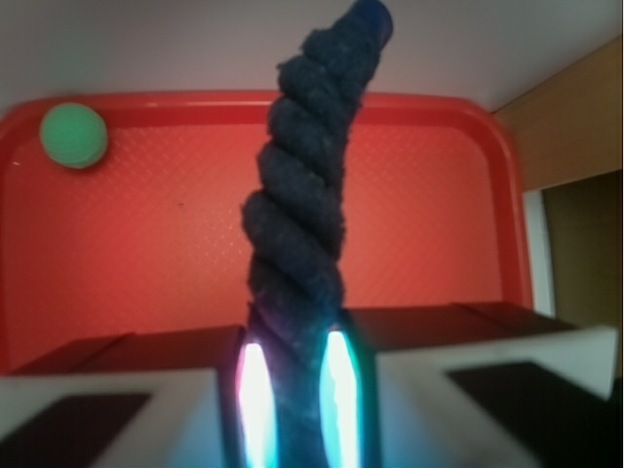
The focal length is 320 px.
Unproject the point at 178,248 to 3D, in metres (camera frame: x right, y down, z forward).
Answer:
(-0.081, 0.007, 0.221)

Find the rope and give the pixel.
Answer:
(302,210)

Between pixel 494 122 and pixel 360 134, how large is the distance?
11.5 cm

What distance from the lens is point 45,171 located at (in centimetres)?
20.9

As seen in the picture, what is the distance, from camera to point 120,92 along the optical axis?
0.210 m

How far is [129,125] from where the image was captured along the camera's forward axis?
8.57 inches

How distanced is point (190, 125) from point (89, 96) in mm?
68

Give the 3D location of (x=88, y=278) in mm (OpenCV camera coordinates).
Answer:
(-140, 27, 210)

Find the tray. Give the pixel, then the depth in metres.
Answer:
(175, 234), 0.221 metres

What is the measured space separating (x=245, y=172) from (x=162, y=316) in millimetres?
116

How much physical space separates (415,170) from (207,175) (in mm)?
160

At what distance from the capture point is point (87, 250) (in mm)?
211

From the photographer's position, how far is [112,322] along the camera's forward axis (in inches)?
8.30

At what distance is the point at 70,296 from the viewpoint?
207 millimetres

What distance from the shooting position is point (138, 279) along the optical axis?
0.216 metres

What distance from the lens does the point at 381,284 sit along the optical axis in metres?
0.243
